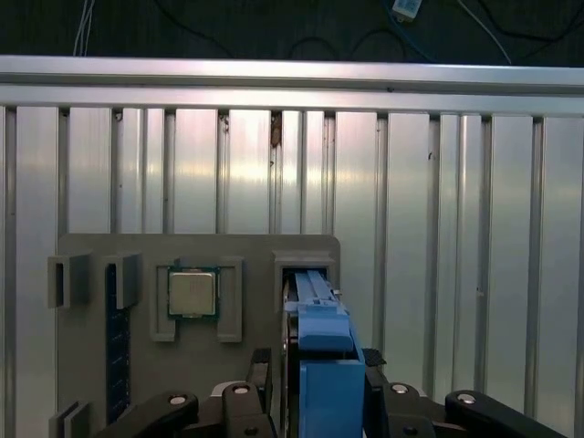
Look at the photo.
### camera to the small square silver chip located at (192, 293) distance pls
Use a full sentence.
From where the picture was taken, the small square silver chip located at (192, 293) is about 252 millimetres away.

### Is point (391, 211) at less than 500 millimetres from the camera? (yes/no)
yes

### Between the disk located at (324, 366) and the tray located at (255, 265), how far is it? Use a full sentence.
A straight line from the tray located at (255, 265) to the disk located at (324, 366) would be 156 millimetres long.

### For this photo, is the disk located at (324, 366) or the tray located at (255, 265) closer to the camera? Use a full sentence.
Comparing the disk located at (324, 366) and the tray located at (255, 265), the smaller distance from the camera belongs to the disk.

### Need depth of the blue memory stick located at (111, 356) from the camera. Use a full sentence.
The blue memory stick located at (111, 356) lies at roughly 242 millimetres from the camera.

